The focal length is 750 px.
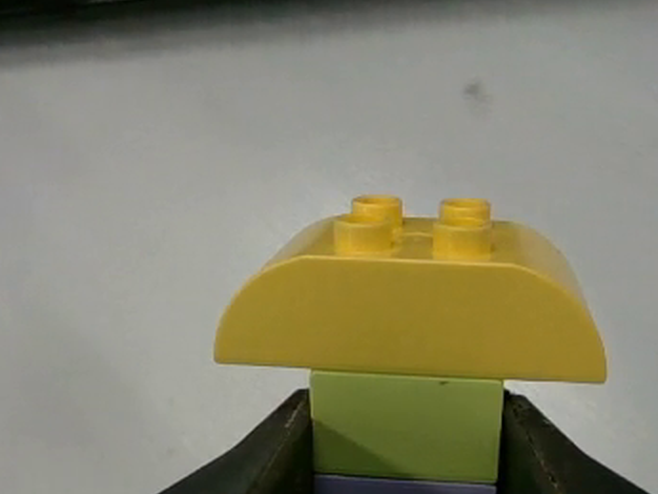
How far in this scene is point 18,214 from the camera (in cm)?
43.3

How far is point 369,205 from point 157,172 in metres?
0.316

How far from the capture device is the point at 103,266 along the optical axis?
40.7 centimetres

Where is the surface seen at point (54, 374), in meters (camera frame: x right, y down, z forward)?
(-0.135, 0.064, 0.383)

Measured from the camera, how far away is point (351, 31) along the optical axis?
45.2 centimetres

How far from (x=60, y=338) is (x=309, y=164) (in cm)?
15.6

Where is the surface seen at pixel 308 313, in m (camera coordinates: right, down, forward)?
(-0.003, 0.011, 0.120)

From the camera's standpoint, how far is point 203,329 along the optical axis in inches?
14.92

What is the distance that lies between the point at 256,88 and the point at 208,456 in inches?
8.30

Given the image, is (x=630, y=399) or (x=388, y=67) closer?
(x=630, y=399)

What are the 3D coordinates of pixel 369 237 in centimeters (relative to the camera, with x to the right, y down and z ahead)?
(0.7, -0.1, 12.2)

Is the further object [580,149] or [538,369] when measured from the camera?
[580,149]

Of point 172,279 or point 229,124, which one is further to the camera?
point 229,124

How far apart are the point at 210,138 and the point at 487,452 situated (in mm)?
340

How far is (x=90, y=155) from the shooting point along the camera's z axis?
44.4 cm

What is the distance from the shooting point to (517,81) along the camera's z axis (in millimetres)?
415

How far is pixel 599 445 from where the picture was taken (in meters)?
0.316

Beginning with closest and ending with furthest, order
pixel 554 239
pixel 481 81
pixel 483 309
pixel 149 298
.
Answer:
pixel 483 309 < pixel 554 239 < pixel 149 298 < pixel 481 81

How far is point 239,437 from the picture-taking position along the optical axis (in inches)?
13.77

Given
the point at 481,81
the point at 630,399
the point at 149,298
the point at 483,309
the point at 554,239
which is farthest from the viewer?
the point at 481,81

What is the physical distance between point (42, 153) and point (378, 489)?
379mm

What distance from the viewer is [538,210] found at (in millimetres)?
375

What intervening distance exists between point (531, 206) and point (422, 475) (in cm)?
27.5
